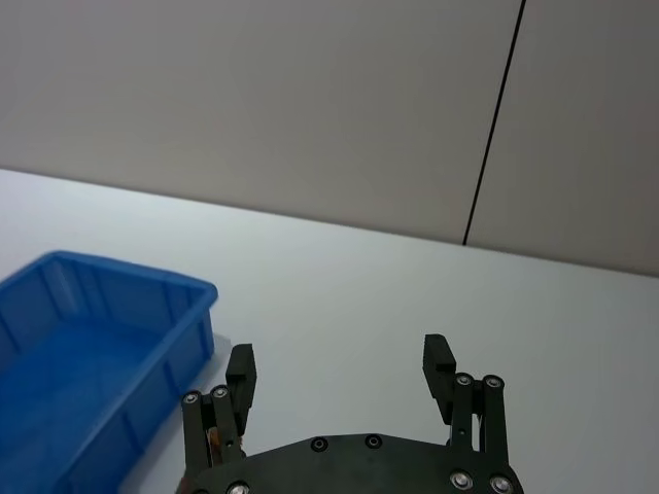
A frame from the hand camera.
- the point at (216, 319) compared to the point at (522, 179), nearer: The point at (216, 319)
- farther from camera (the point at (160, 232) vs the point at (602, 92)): The point at (160, 232)
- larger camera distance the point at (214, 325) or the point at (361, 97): The point at (361, 97)
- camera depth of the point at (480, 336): 41 cm
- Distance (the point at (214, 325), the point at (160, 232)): 20 cm
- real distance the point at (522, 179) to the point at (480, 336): 21 cm
